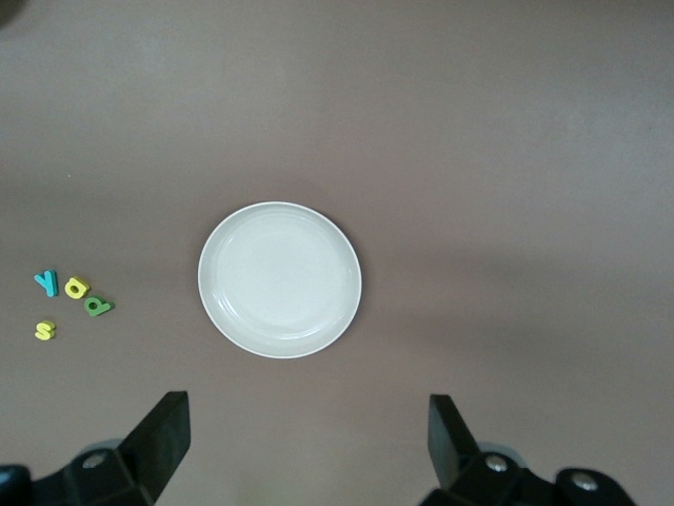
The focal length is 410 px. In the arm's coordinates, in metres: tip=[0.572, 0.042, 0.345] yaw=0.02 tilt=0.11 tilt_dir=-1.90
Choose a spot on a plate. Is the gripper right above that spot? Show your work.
Plate: at (279, 269)
Spot straight below the gripper: (338, 244)
Gap right in the picture: about -0.075 m
Gap up in the picture: about -0.034 m
Picture right, in the arm's axes = (cos(yaw), sin(yaw)) = (cos(0.02), sin(0.02)) = (1.000, 0.020)
Picture up, in the arm's axes = (-sin(yaw), cos(yaw)) = (-0.020, 1.000)
Move = gap right * picture right + gap up * picture up = -0.075 * (1.000, 0.020) + (-0.034) * (-0.020, 1.000) = (-0.074, -0.036) m
New position = tip + move = (0.572, 0.042) + (-0.074, -0.036) = (0.498, 0.006) m
Length of the move = sqrt((-0.074)^2 + (-0.036)^2) = 0.082 m
Lined up (within 0.02 m)? 0.082 >= 0.02, so no
